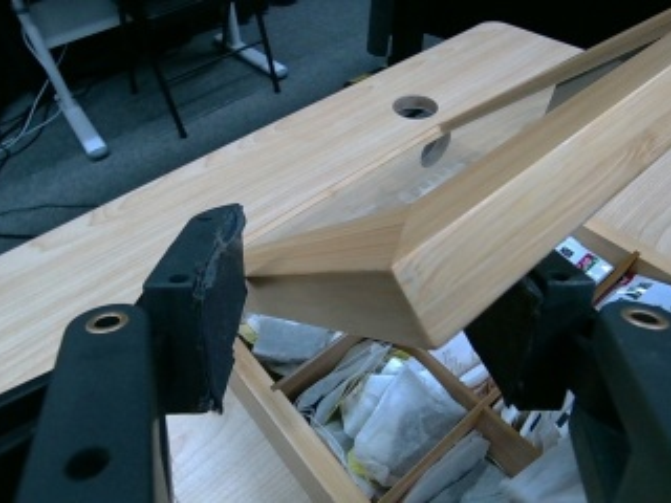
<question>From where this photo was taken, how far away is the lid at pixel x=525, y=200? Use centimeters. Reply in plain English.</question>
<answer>In this image, the depth of the lid at pixel x=525, y=200 is roughly 7.7 centimeters.</answer>
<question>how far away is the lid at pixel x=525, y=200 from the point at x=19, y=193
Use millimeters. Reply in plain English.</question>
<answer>A straight line from the point at x=19, y=193 to the lid at pixel x=525, y=200 would be 1744 millimeters long.</answer>
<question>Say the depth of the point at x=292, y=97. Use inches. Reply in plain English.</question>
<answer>The distance between the lens and the point at x=292, y=97 is 71.0 inches.</answer>
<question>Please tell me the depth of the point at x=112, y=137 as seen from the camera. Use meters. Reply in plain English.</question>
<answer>The estimated depth of the point at x=112, y=137 from the camera is 1.651 meters.</answer>
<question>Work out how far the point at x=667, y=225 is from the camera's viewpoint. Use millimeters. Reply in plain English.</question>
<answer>In this image, the depth of the point at x=667, y=225 is roughly 387 millimeters.</answer>
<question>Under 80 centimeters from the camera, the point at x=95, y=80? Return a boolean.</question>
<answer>false</answer>
